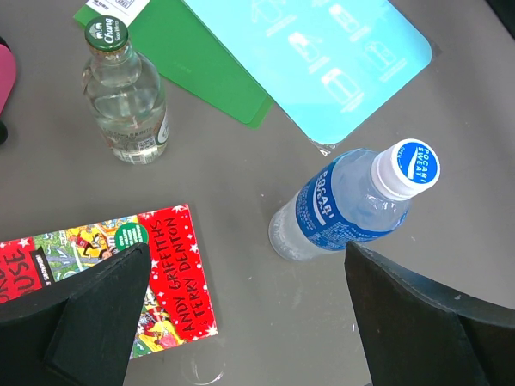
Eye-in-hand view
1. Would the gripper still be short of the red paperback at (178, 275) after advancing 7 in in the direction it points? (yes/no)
no
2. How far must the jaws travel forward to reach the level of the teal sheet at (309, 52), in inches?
Something like 14.0 in.
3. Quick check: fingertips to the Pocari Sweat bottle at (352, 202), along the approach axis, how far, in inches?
2.2 in more.
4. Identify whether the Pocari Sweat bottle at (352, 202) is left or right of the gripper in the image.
Right for the Pocari Sweat bottle at (352, 202).
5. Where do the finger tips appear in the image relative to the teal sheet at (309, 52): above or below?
In the image, the finger tips are below the teal sheet at (309, 52).
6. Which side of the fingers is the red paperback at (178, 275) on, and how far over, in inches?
My estimate is 2.6 in left.
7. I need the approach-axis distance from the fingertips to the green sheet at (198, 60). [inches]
Close to 12.5 in.
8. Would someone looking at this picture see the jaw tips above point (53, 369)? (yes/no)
Yes.
